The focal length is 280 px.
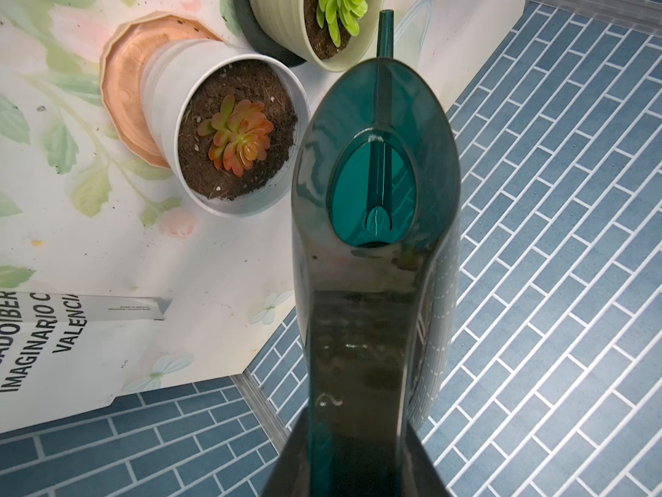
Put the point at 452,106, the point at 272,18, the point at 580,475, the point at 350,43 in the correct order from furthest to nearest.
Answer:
the point at 452,106, the point at 580,475, the point at 350,43, the point at 272,18

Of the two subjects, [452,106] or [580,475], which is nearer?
[580,475]

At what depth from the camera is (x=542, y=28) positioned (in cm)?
67.4

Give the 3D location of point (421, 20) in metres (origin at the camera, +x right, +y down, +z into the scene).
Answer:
(0.157, -0.363, 0.480)

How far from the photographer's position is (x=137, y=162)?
0.311 meters

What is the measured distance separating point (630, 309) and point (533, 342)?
176 millimetres

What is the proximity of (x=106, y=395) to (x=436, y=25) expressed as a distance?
0.782m

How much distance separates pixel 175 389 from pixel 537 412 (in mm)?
753

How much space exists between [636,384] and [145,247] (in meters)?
0.824

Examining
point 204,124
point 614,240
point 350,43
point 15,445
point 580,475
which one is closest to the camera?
point 204,124

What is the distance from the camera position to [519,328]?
552mm

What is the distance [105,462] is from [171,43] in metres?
0.548

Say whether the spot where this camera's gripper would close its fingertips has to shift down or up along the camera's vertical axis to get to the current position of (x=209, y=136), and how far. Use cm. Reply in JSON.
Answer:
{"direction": "up", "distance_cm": 14.1}

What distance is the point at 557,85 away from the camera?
2.080 feet

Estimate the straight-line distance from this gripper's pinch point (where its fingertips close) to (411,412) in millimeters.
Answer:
23

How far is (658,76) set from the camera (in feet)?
1.827

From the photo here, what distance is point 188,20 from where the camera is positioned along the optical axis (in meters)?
0.271

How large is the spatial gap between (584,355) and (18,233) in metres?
0.833

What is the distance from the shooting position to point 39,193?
0.272 m

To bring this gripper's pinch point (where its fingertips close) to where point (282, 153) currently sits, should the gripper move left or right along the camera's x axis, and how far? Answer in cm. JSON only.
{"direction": "left", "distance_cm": 5.5}

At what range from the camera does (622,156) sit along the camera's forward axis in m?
0.552

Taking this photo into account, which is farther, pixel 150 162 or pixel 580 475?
pixel 580 475

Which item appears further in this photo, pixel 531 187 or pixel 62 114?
pixel 531 187

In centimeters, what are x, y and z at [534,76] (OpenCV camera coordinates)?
(49.4, -38.6, 65.9)

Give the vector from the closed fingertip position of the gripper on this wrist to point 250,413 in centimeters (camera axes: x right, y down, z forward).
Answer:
(-20.9, 34.2, 62.1)

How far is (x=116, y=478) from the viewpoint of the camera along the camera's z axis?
1.406 ft

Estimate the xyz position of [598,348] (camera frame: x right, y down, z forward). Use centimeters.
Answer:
(50.7, 17.6, 49.6)
